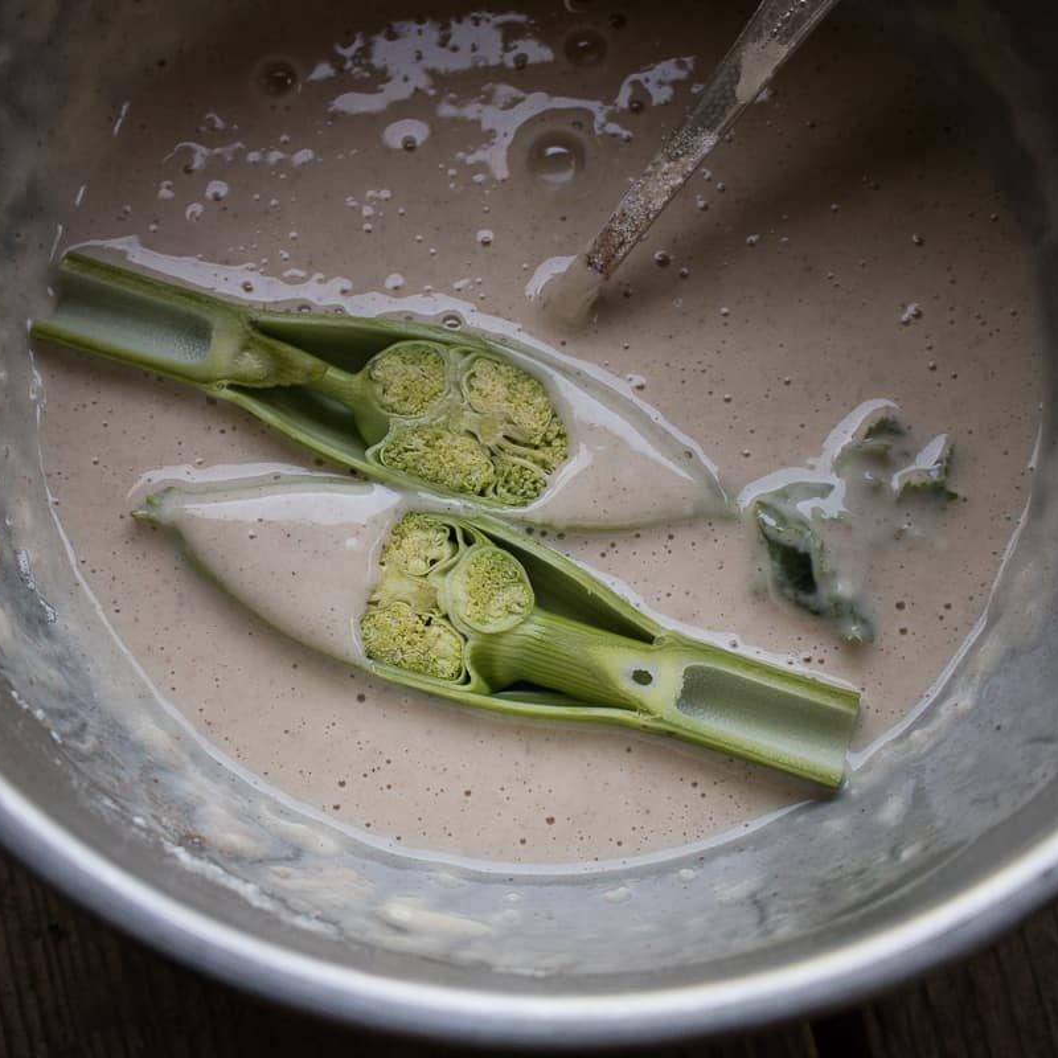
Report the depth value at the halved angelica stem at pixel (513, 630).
0.383 meters
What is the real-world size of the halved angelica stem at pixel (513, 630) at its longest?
0.128 meters
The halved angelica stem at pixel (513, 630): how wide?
0.029 meters
